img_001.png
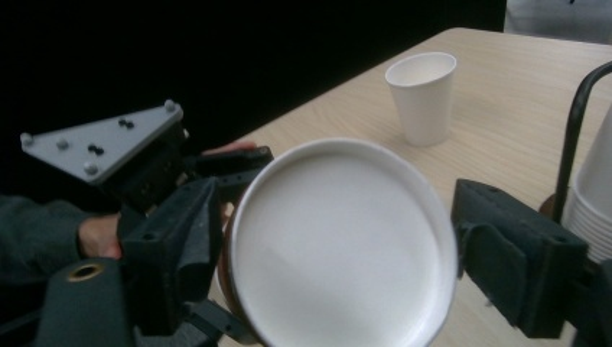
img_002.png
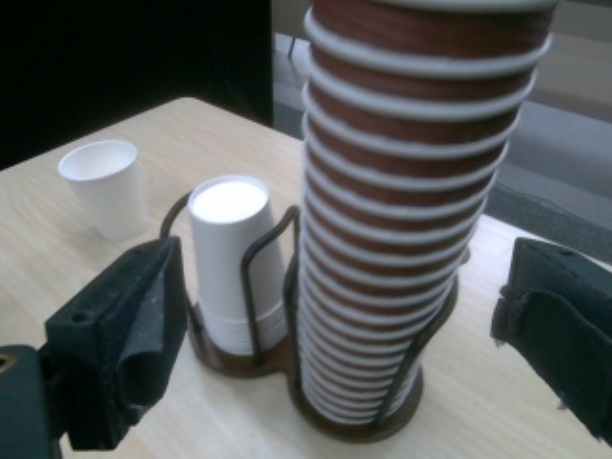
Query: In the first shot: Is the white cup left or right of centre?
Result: right
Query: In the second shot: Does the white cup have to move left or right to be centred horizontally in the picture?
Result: right
